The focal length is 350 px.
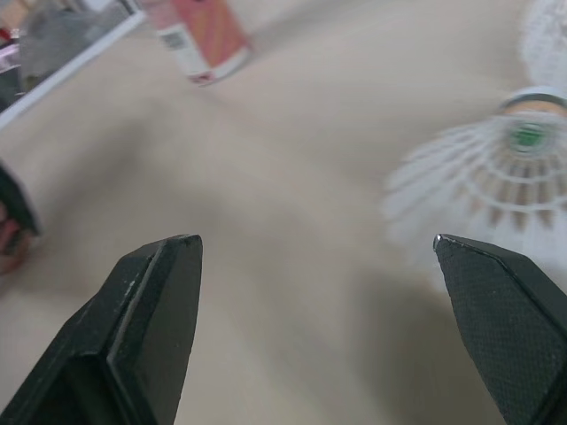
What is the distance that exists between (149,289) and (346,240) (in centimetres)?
9.6

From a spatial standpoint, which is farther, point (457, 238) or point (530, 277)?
point (457, 238)

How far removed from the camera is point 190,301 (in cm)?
8.7

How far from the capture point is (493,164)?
13.9 centimetres

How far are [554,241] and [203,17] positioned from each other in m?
0.279

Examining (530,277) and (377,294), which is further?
(377,294)

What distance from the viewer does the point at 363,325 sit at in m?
0.120

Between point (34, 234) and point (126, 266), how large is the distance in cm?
23.2

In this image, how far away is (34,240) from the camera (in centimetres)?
27.1

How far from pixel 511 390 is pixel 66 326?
8.4 cm

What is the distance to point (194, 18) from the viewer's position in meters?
0.271

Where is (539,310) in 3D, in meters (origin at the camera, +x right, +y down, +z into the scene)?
(0.046, 0.017, 0.061)

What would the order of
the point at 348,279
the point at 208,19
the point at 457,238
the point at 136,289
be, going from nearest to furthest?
the point at 136,289 → the point at 457,238 → the point at 348,279 → the point at 208,19

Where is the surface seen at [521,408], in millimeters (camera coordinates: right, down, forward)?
(45, 36, 64)

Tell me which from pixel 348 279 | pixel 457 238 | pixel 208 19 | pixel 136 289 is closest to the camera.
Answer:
pixel 136 289

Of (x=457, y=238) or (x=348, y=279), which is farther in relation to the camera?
(x=348, y=279)

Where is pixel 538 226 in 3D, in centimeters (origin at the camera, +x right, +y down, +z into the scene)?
(8.8, 0.4, 11.8)

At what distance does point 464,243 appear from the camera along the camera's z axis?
8.8cm

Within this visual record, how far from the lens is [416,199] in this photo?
0.143 meters

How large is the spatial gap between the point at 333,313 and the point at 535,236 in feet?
0.243

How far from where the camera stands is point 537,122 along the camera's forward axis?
135mm

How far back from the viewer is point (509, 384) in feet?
0.223

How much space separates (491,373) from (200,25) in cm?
29.8
